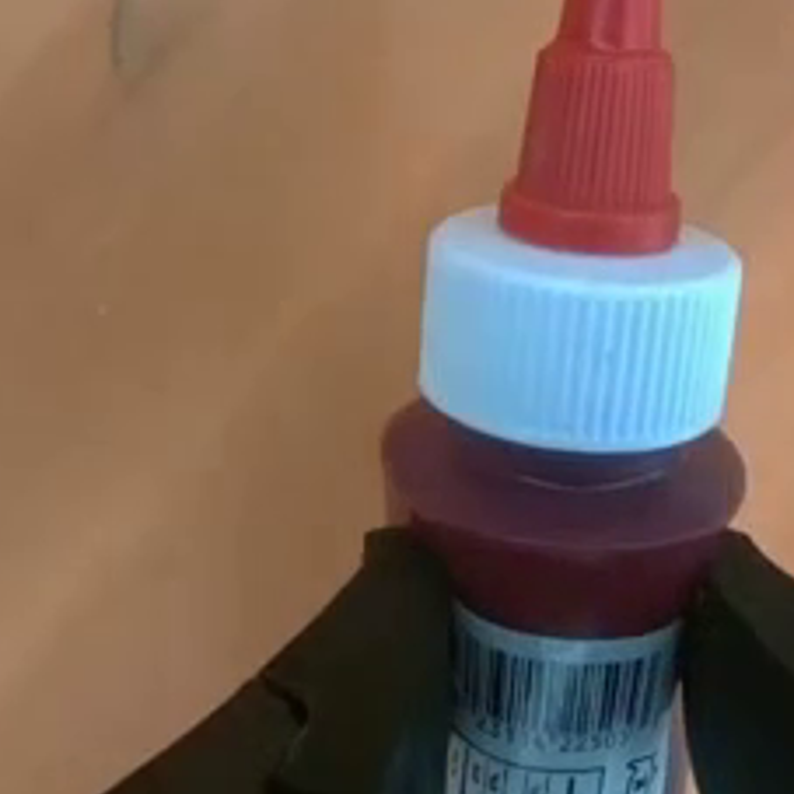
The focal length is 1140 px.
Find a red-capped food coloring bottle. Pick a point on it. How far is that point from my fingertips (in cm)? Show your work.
Where the fingertips would meet: at (561, 570), depth ≈ 10.9 cm
Red-capped food coloring bottle: at (561, 456), depth ≈ 9.4 cm
Forward = object depth - fingertip depth = 9.4 - 10.9 = -1.5 cm
Right of the fingertips ≈ -0.1 cm
Down from the fingertips ≈ -1.2 cm
Total distance = √(forward² + right² + down²) = √((-1.5)² + (-0.1)² + (-1.2)²) = 1.9 cm
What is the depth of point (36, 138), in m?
0.13
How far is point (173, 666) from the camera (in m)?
0.15
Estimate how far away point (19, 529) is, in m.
0.14
